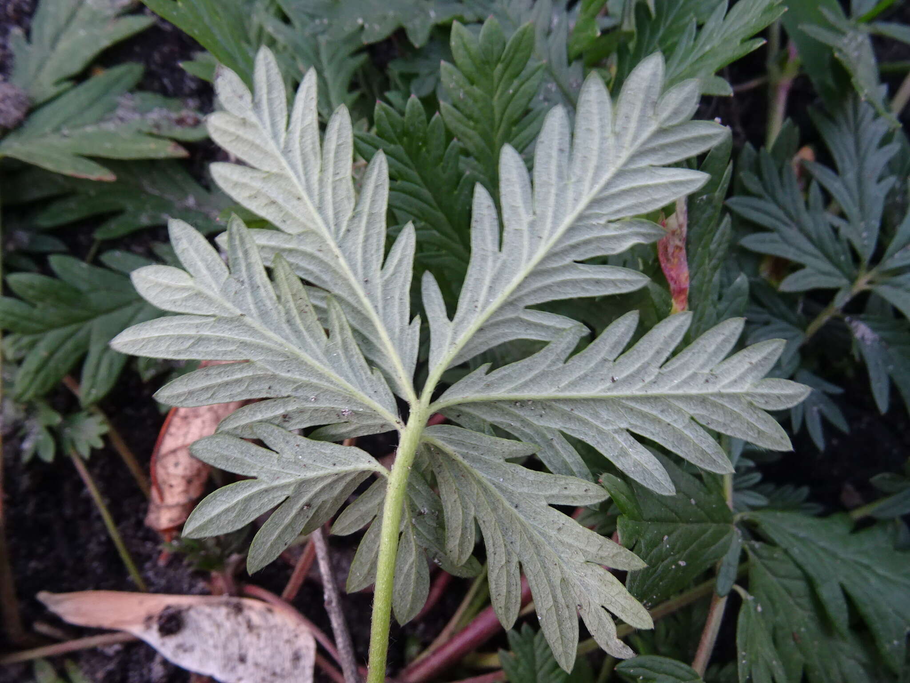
From the fallen dead leaf fragment at 180,464 to the red plant stem at 294,613 it is 0.02 metres.
